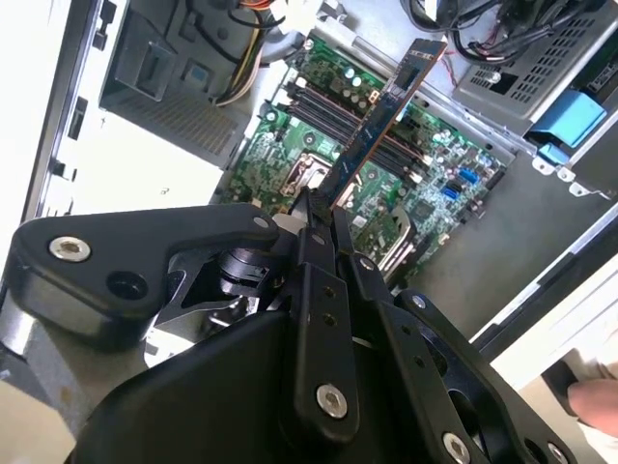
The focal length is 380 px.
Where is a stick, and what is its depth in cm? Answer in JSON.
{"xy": [386, 117], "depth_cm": 15.4}
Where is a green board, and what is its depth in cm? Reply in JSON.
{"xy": [455, 185], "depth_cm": 39.5}
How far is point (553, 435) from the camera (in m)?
0.085
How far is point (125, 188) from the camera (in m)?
0.251
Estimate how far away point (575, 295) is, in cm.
51.8
